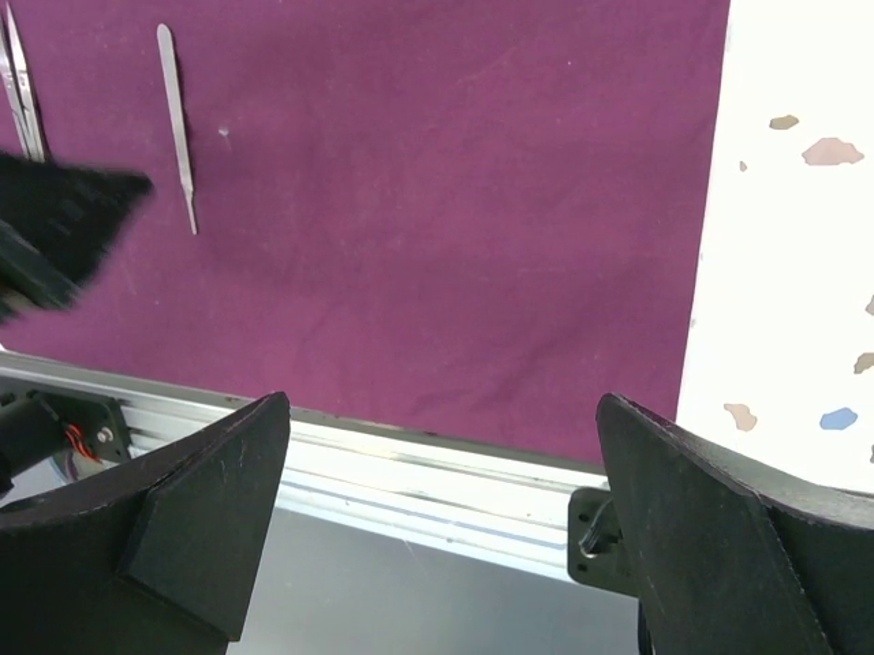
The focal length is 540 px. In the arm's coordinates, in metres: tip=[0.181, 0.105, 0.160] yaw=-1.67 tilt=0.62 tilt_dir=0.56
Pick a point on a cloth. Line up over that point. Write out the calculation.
Cloth: pixel (451, 201)
Going straight down, the gripper lands at: (561, 268)
Error right in the picture ≈ -0.060 m
Error up in the picture ≈ 0.030 m
Picture right, in the arm's axes = (cos(yaw), sin(yaw)) = (cos(-1.67), sin(-1.67)) = (-0.099, -0.995)
Picture up, in the arm's axes = (-sin(yaw), cos(yaw)) = (0.995, -0.099)
Move = error right * picture right + error up * picture up = -0.060 * (-0.099, -0.995) + 0.030 * (0.995, -0.099) = (0.036, 0.057) m
New position = tip + move = (0.181, 0.105) + (0.036, 0.057) = (0.217, 0.162) m
Distance to move = sqrt(0.036^2 + 0.057^2) = 0.067 m
Lined up already (within 0.02 m)? 0.067 >= 0.02, so no
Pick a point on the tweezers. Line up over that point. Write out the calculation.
Tweezers: pixel (22, 112)
Going straight down, the gripper lands at: (561, 268)
Error right in the picture ≈ -0.392 m
Error up in the picture ≈ 0.076 m
Picture right, in the arm's axes = (cos(yaw), sin(yaw)) = (cos(-1.67), sin(-1.67)) = (-0.099, -0.995)
Picture up, in the arm's axes = (-sin(yaw), cos(yaw)) = (0.995, -0.099)
Move = error right * picture right + error up * picture up = -0.392 * (-0.099, -0.995) + 0.076 * (0.995, -0.099) = (0.114, 0.383) m
New position = tip + move = (0.181, 0.105) + (0.114, 0.383) = (0.295, 0.488) m
Distance to move = sqrt(0.114^2 + 0.383^2) = 0.400 m
Lined up already (within 0.02 m)? 0.400 >= 0.02, so no
